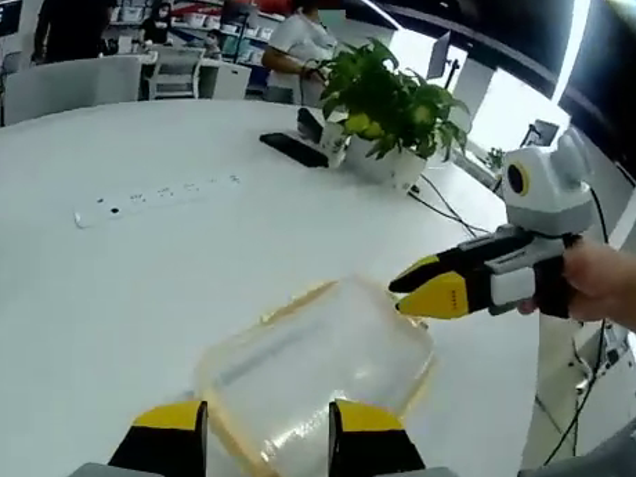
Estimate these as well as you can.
Locate a potted green plant and estimate the distance from the camera (metres). If it isn't there, say 'can't see it'.
(385, 112), 0.583 m

what depth is the white power strip at
Give it in metres. If it isn't there, say 'can't see it'.
It's 0.359 m away.

